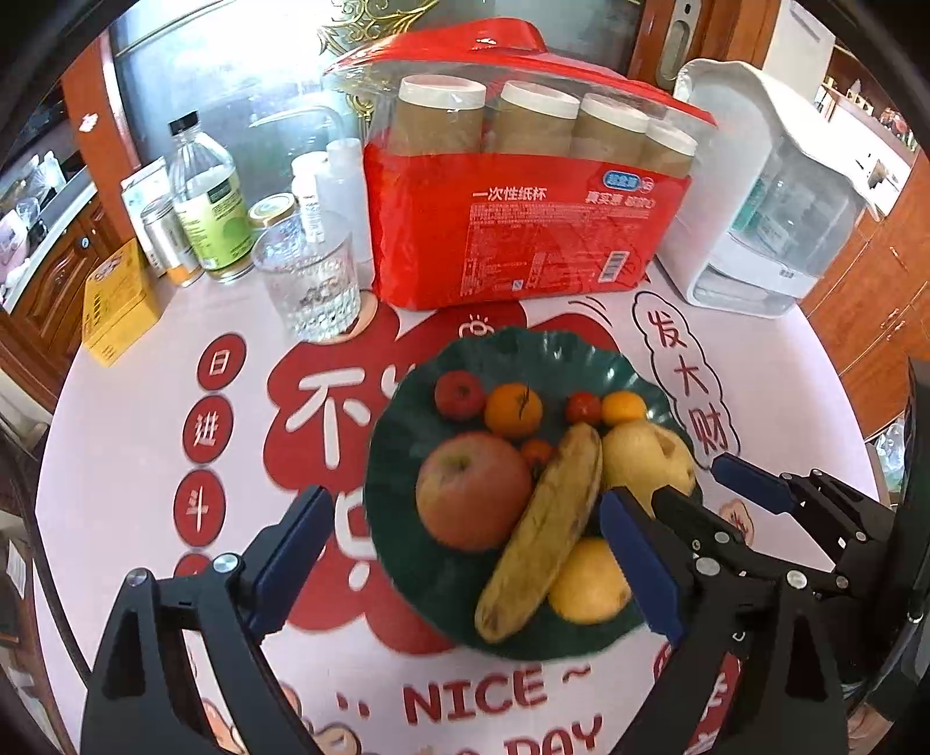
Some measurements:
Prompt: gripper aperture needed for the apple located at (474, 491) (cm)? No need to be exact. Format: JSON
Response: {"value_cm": 6}

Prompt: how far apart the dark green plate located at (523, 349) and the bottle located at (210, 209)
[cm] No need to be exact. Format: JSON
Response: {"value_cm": 32}

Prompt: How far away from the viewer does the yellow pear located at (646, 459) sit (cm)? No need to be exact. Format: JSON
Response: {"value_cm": 19}

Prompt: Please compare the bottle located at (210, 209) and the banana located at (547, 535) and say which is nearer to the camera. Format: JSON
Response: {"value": "banana"}

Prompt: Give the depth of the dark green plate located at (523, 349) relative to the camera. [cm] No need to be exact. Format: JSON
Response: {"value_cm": 27}

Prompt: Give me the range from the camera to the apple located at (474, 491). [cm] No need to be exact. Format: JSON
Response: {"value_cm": 18}

